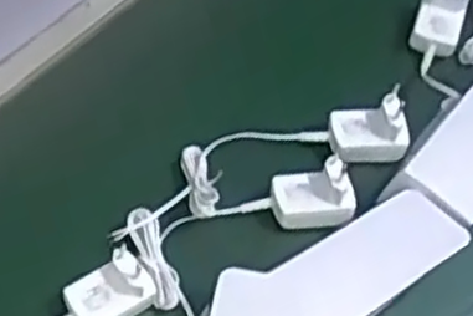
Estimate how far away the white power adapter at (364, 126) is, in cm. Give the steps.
Edge pixels: (328, 130), (409, 129)
Physical span ≈ 6.5 cm
Span in pixels = √((409 − 328)² + (130 − 129)²) = 81 px
Focal length ≈ 910 px
Depth = focal length × physical span ÷ span in pixels = 910 × 6.5 ÷ 81 = 73.0 cm
